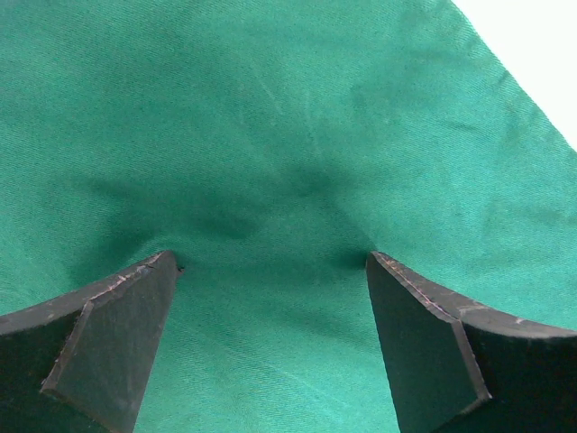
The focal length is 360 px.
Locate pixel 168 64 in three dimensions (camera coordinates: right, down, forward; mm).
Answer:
(-45, -61, 139)

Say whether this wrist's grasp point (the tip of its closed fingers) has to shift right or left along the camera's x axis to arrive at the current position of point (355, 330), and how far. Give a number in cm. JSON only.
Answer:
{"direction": "right", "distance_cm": 4.0}

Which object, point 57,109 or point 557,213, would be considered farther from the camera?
point 557,213

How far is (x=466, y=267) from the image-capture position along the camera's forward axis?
0.540 feet

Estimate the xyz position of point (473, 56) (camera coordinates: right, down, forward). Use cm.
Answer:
(8.0, -6.8, 14.6)

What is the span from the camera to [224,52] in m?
0.139

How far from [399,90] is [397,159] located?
2.8 centimetres

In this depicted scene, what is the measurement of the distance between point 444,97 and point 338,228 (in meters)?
0.071

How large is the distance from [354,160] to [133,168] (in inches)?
3.64

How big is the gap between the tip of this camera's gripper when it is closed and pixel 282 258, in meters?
0.009

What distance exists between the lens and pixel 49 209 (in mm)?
146

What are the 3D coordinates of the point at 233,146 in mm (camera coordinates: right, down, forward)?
(-20, -30, 147)

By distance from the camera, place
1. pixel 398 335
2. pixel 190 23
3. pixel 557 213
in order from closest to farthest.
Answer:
pixel 398 335 < pixel 190 23 < pixel 557 213

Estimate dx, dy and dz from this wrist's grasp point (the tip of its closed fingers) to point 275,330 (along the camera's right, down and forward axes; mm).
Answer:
(2, 34, 12)

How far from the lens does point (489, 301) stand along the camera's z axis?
0.168m

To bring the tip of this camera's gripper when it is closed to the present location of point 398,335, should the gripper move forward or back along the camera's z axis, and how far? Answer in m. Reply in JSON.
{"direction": "back", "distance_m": 0.040}

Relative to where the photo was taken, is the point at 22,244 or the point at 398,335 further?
the point at 22,244

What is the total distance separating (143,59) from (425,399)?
150 millimetres

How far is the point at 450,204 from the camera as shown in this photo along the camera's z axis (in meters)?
0.158

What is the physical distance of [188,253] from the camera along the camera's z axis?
153 millimetres

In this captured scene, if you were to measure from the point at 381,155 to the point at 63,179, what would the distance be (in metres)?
0.133

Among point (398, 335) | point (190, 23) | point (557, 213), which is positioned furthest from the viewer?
point (557, 213)

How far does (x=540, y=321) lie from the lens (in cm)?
17.2

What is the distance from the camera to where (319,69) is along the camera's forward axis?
14.3cm

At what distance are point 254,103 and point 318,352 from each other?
114 mm

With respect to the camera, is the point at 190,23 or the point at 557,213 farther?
the point at 557,213

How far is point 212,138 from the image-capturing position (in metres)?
0.145
